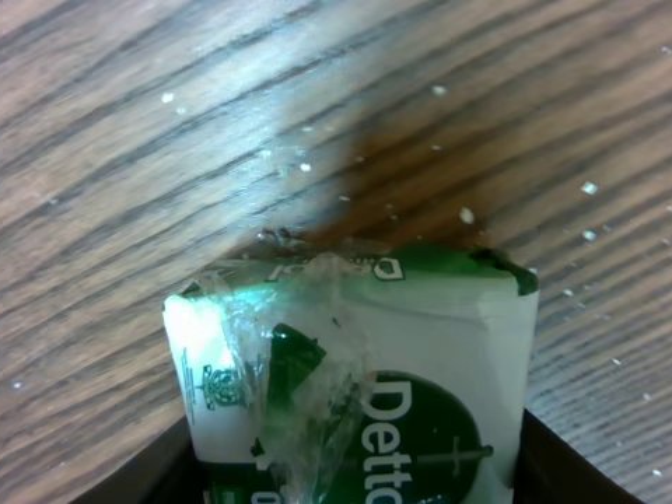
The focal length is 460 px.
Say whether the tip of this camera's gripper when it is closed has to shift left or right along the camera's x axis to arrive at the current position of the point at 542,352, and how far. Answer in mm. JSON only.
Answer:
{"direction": "right", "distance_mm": 38}

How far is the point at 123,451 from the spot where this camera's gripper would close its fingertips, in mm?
53

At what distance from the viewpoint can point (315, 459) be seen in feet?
0.222

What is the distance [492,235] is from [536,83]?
0.028m

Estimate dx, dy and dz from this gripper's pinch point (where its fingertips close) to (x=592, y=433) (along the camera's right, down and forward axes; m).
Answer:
(0.051, 0.005, 0.000)

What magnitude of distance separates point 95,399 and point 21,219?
0.040 metres

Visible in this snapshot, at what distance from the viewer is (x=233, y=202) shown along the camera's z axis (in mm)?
87

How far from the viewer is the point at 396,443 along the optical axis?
66 mm

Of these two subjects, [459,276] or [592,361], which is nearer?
[459,276]

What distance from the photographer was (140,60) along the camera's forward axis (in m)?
0.081

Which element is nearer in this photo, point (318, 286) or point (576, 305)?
point (318, 286)

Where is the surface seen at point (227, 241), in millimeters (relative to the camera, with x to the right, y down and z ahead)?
(-21, -2, 89)

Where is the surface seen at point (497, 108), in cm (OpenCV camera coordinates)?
(2.9, -2.6, 7.9)

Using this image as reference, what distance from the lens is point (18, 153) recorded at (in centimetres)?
8.7

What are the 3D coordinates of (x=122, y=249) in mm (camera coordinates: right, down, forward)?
(-42, 0, 90)

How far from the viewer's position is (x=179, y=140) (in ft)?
0.277

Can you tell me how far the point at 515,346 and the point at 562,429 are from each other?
46 mm

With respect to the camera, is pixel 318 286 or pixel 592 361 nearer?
pixel 318 286

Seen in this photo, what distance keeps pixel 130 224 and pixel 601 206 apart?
0.294ft

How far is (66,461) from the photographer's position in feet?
0.342

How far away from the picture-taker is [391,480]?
0.220 ft

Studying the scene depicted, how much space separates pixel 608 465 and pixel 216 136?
4.24 inches

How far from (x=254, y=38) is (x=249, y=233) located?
35 mm

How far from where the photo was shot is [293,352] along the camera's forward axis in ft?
0.216
